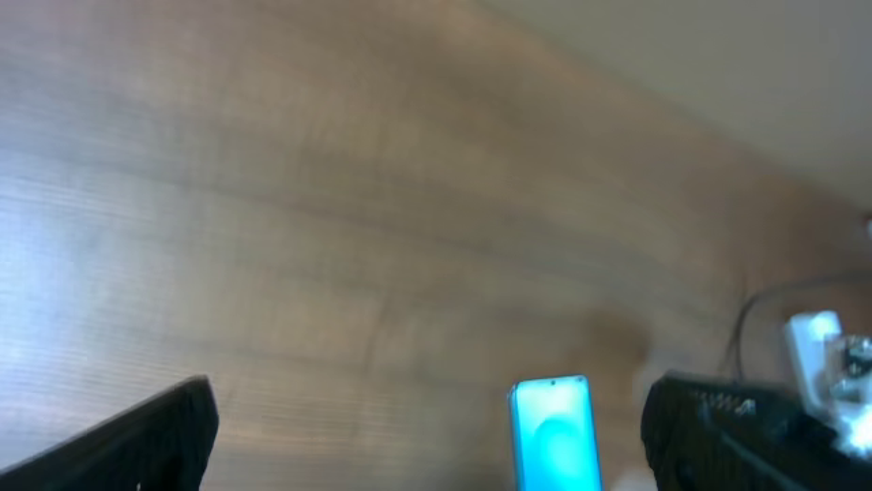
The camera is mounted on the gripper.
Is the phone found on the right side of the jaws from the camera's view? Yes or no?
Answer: Yes
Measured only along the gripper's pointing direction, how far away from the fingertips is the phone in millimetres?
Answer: 166
